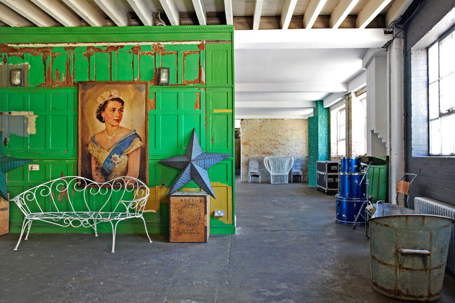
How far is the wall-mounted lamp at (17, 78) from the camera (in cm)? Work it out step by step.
Endpoints: (16, 68), (16, 86)
Real size ~ 29.0 cm
Size in the image = 86 - 68 = 18 px
Focal length ~ 300 px
Depth = focal length * real size / size in the image = 300 * 29.0 / 18 = 483.3 cm
